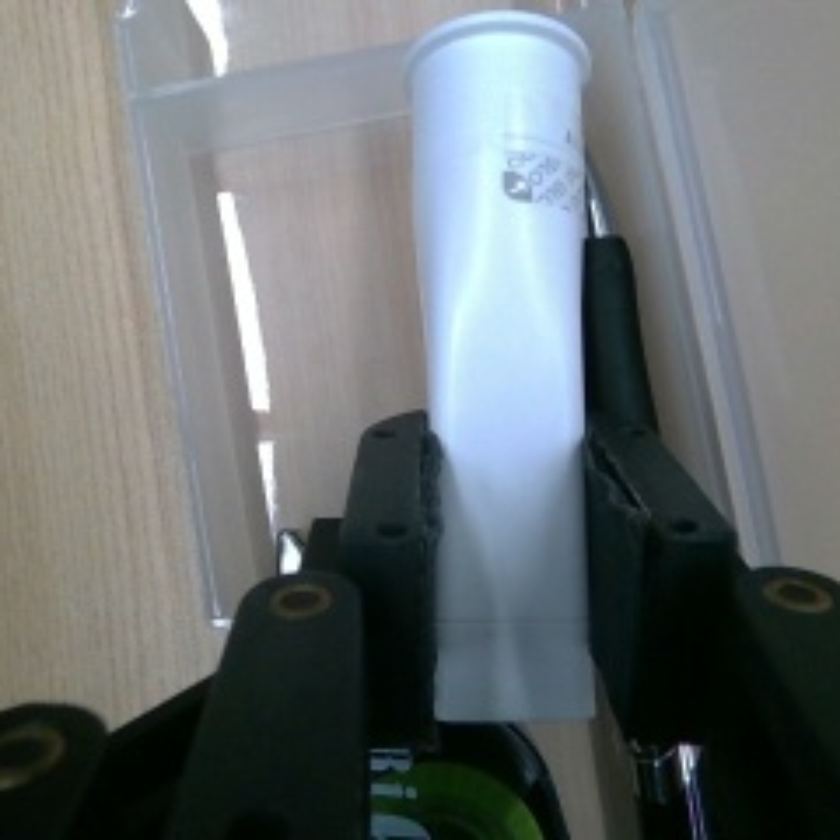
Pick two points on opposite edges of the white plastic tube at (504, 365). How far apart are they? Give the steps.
Actual span ≈ 1.6 cm
Endpoints: (430, 366), (580, 365)
Apparent span = √((580 - 430)² + (366 - 365)²) = 150 px
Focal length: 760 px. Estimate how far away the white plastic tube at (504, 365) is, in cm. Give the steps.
Distance from the camera = focal length × actual span / apparent span = 760 × 1.6 / 150 = 8.1 cm
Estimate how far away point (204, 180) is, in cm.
12.3
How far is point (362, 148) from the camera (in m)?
0.123
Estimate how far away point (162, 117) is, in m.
0.124
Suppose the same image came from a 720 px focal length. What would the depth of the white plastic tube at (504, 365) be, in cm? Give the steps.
Distance from the camera = focal length × actual span / apparent span = 720 × 1.6 / 150 = 7.7 cm
